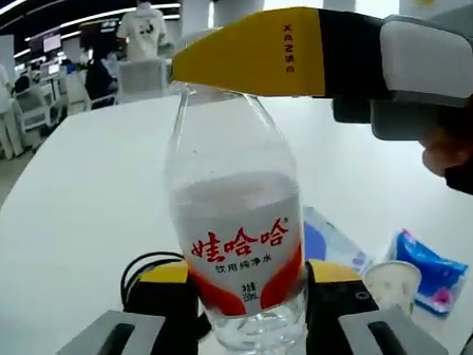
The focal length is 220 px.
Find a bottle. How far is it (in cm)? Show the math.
Position in the image: (229, 170)
Edges: (177, 233), (301, 217)
Size in pixels = sqrt((301 - 177)^2 + (233 - 217)^2) = 125 px
Physical size: about 4.7 cm
Distance = focal length * physical size / size in pixels = 220 * 4.7 / 125 = 8.3 cm
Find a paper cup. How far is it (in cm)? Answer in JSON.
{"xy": [392, 281], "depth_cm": 16.3}
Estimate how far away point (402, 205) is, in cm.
35.1
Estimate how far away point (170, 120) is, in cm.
66.7
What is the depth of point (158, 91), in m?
1.933
